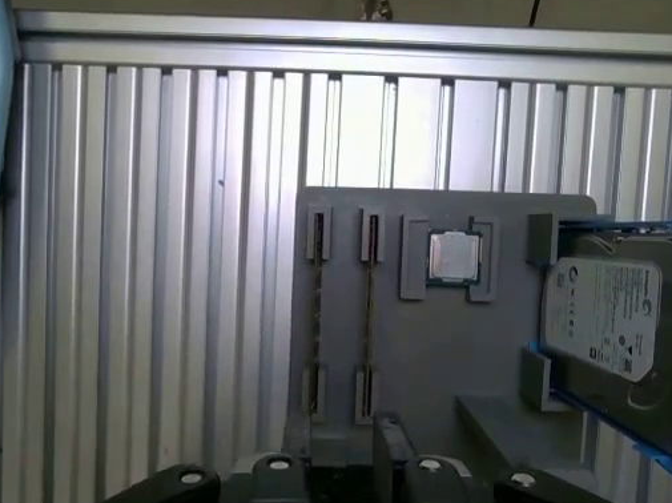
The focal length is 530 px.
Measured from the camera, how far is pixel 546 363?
1.109 feet

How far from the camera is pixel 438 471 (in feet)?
0.35

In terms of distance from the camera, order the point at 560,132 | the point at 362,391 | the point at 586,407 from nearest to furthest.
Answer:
1. the point at 586,407
2. the point at 362,391
3. the point at 560,132

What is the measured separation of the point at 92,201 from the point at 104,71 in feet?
0.30

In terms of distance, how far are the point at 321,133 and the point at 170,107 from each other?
0.11 meters

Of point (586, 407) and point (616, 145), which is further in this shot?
point (616, 145)

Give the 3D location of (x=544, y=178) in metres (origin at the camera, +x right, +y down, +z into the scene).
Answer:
(0.145, -0.050, 0.376)

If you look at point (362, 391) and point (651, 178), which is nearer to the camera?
point (362, 391)

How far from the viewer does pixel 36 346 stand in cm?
36.7

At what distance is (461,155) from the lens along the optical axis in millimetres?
374

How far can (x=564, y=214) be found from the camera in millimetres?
335

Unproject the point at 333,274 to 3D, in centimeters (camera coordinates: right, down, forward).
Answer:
(-0.2, 1.6, 36.8)

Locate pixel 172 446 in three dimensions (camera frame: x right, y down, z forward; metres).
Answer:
(-0.119, 0.142, 0.373)

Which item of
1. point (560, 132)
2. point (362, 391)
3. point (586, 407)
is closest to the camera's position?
point (586, 407)

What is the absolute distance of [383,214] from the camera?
0.35 m

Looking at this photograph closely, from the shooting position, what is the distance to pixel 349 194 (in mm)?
366

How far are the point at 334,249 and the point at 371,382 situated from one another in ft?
0.31

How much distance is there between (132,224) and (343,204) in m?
0.15

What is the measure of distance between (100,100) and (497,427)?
341 mm

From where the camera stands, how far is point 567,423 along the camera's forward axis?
14.88 inches

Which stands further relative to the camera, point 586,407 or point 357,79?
point 357,79

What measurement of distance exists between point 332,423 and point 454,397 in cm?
8.8

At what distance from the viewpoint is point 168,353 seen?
37.1 cm
